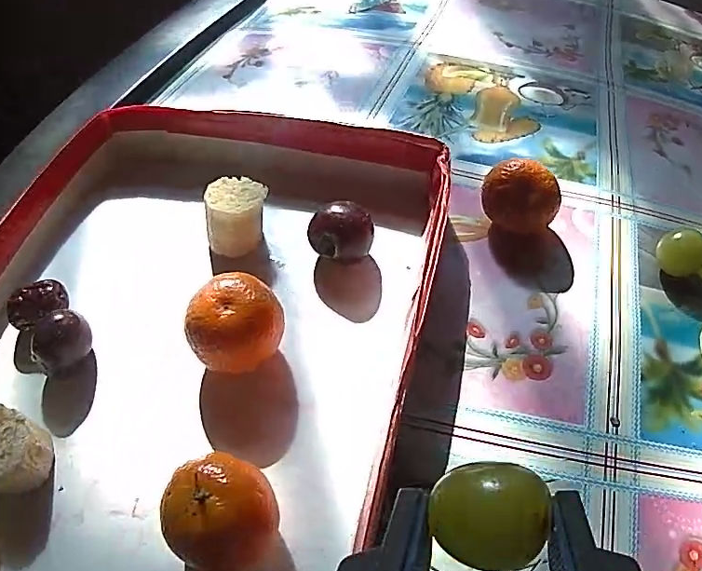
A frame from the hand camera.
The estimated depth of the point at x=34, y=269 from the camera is 0.260 meters.
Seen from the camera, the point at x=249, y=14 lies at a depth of 0.460 meters.
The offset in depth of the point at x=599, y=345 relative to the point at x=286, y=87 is -0.144 meters.
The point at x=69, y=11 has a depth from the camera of 1.441 meters.
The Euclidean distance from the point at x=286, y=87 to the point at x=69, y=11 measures 1.531 meters.
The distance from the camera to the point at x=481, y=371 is 0.216 meters.
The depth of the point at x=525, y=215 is 0.248 meters.
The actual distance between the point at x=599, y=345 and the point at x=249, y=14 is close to 0.406 meters.
